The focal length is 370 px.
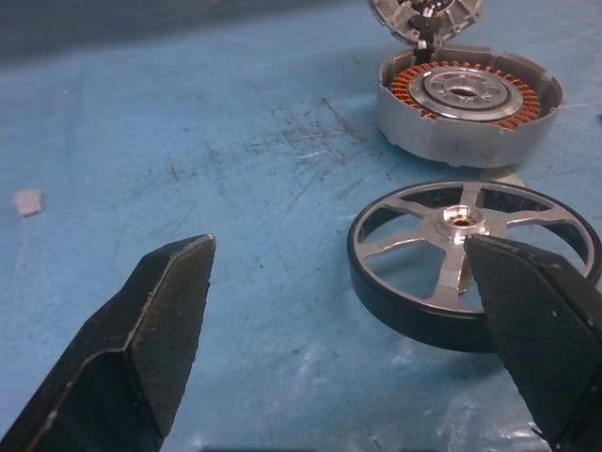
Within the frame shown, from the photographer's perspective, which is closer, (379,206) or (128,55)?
(379,206)

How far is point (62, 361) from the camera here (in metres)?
0.059

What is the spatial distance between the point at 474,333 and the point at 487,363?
0.093 feet

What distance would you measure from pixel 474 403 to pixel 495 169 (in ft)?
0.416

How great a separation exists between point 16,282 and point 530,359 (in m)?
0.190

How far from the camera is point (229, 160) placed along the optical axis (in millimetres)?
211

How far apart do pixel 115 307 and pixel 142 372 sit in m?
0.013

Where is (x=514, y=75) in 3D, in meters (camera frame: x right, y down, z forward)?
(0.125, -0.089, 0.216)

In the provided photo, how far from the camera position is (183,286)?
0.081 meters

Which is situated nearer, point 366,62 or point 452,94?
point 452,94

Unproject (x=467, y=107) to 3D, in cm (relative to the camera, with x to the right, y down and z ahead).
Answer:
(8.5, -6.1, 18.9)

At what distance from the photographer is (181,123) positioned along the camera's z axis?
239 mm

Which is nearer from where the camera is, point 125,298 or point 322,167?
point 125,298

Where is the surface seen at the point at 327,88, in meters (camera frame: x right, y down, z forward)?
(0.018, -0.098, 0.262)

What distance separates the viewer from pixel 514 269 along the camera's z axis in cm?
8.2

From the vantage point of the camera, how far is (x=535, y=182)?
191 mm

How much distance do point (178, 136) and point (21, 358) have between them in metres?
0.143

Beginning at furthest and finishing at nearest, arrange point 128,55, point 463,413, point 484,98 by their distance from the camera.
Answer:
point 128,55 → point 484,98 → point 463,413

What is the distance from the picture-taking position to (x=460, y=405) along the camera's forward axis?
0.388 feet

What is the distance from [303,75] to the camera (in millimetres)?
276

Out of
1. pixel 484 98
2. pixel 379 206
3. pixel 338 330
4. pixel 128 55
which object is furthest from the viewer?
pixel 128 55

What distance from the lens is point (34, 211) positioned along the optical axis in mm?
190

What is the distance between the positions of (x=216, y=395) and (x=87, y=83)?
0.879ft
